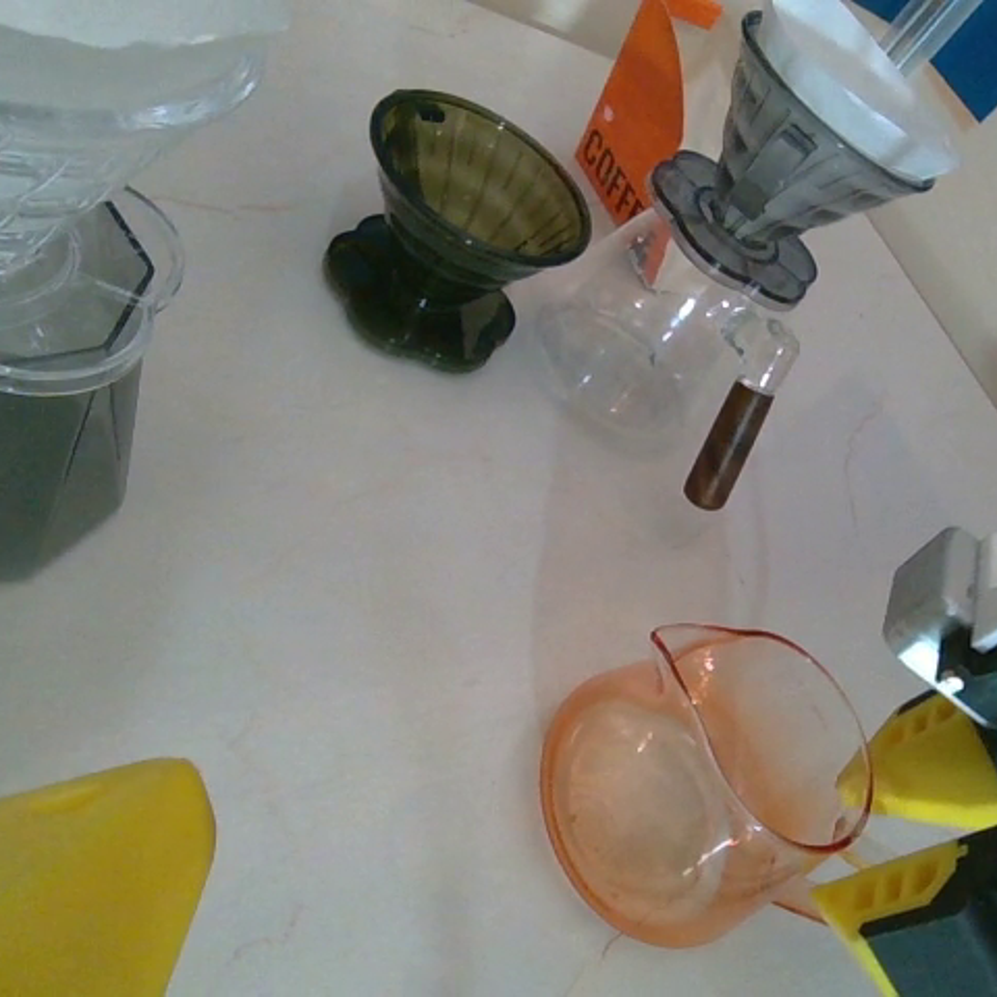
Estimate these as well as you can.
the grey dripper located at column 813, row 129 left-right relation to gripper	right
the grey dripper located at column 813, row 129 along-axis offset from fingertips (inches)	10.5
